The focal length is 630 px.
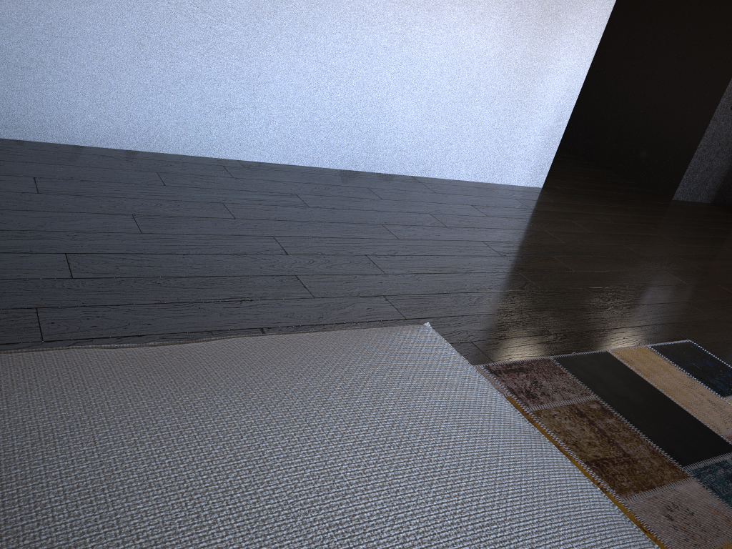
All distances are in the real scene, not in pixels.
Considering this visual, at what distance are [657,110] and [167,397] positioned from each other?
529cm

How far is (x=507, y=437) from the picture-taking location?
97 cm

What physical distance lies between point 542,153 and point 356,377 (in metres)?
3.44

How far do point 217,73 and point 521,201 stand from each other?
190 cm

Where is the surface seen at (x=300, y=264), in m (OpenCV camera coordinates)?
(-0.23, -0.05, 2.21)

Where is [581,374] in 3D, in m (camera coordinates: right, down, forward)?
(0.68, 0.30, 2.00)

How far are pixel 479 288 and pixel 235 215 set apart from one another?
3.22 feet

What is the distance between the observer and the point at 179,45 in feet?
8.83

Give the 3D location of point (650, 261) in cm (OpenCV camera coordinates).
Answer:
(150, -9, 335)

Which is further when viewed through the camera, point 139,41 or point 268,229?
point 139,41

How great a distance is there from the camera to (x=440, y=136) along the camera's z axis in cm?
361

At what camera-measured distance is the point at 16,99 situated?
8.19ft

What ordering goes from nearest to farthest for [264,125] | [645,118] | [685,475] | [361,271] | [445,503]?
1. [445,503]
2. [685,475]
3. [361,271]
4. [264,125]
5. [645,118]

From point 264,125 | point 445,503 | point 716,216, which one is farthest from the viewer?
point 716,216

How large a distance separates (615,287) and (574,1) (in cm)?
179

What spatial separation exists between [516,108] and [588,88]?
2.32m

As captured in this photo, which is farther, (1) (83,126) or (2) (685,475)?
(1) (83,126)

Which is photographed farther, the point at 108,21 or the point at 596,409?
the point at 108,21

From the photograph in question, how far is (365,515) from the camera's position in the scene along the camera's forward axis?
0.71m

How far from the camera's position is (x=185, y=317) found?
5.66 feet

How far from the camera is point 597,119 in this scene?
563 cm

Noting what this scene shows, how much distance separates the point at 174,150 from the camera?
2.90m

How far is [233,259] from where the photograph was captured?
2.11m
